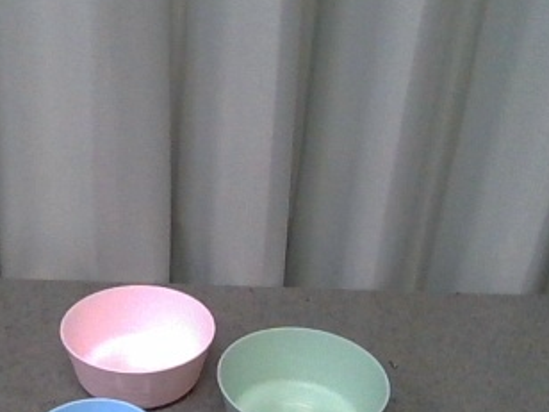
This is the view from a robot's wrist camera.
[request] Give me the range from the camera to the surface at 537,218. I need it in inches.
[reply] 28.2 in
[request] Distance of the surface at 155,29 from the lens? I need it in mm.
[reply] 605 mm
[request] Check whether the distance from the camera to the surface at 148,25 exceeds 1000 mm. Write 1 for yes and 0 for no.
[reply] 0
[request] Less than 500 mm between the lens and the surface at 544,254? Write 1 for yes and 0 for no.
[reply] 0
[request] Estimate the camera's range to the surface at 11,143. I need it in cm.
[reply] 63.7 cm
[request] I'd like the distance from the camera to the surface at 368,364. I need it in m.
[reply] 0.524 m
